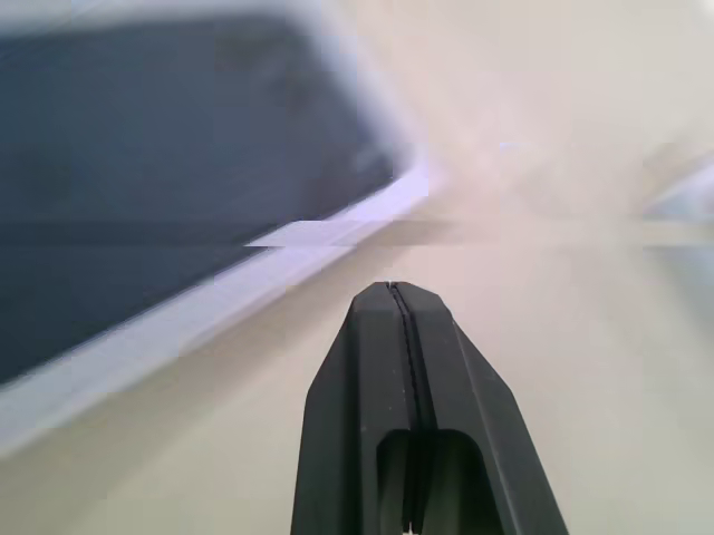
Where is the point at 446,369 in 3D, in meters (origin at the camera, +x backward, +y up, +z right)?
(-0.066, -0.015, 0.014)

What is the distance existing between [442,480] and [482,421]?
0.034ft

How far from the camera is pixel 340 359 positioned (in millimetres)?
71

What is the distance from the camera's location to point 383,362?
0.216 feet

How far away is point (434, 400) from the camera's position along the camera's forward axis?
6.1 cm

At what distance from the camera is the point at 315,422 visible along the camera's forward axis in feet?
0.206

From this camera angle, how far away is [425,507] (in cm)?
6.3

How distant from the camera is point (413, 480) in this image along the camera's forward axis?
0.204 ft

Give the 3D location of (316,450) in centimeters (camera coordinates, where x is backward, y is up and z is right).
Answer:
(-5.9, -2.5, -0.5)

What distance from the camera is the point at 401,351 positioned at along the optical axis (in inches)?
2.70

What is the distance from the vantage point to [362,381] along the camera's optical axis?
0.063 metres

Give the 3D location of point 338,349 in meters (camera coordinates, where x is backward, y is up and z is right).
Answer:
(-0.073, -0.014, -0.002)

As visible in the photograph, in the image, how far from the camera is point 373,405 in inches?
2.36
